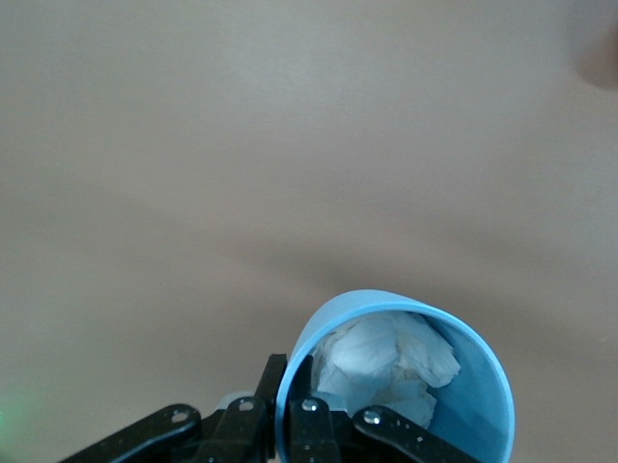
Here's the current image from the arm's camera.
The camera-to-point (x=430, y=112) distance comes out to 39.8 cm.
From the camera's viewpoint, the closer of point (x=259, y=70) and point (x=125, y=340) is point (x=259, y=70).
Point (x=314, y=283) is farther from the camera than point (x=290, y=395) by 31.8 cm.
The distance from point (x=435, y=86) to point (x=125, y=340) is 47.9 cm.
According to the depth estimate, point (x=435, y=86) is 39.2 cm from the camera.
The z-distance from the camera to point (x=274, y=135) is 41.2 cm.
